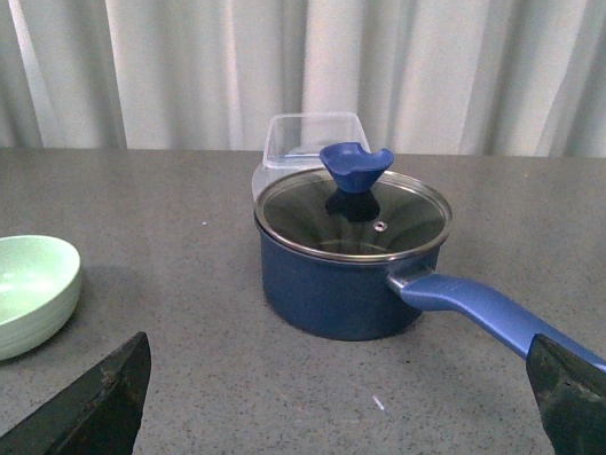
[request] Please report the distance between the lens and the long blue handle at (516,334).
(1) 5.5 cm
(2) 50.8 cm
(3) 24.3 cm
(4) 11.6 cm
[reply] 3
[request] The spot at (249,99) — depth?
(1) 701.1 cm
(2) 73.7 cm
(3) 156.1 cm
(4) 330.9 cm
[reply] 2
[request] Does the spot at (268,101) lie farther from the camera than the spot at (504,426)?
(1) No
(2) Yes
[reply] 2
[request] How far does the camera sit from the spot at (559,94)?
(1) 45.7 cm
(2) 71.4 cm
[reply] 2
